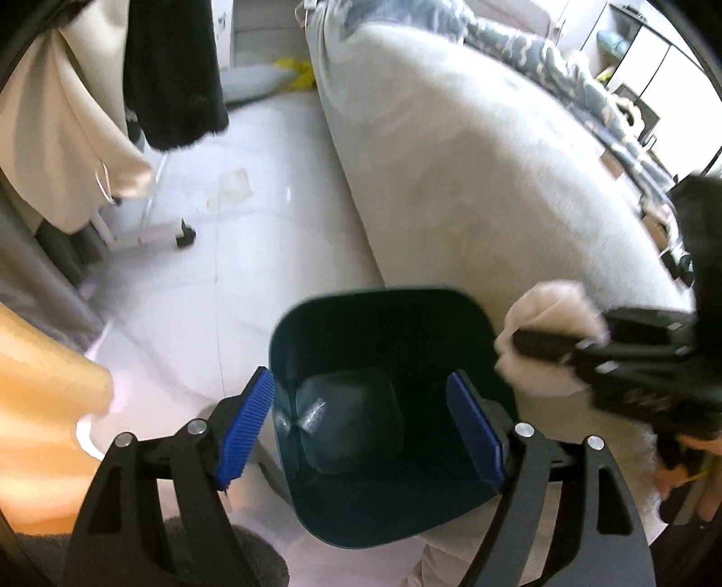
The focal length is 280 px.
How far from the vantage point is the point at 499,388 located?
9.37 inches

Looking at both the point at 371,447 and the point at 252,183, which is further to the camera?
the point at 252,183

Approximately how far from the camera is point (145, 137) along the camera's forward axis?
27.0 centimetres

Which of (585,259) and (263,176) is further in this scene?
(263,176)

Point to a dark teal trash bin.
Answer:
(384,316)

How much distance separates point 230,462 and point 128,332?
0.576 m

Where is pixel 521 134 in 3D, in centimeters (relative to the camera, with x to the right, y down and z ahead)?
(17.6, -17.7, 22.1)

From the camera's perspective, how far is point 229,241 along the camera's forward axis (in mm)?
573

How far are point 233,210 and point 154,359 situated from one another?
39.8 cm

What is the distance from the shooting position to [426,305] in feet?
1.000

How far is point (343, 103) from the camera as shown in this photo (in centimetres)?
57.2

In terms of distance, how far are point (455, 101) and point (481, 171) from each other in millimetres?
123

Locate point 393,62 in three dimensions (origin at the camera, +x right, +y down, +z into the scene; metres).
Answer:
(0.065, -0.444, 0.375)

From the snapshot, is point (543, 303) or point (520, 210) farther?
point (520, 210)

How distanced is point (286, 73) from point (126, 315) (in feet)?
3.739

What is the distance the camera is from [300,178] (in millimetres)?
703

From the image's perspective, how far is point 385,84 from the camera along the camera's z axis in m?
0.400

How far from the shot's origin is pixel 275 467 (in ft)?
1.357
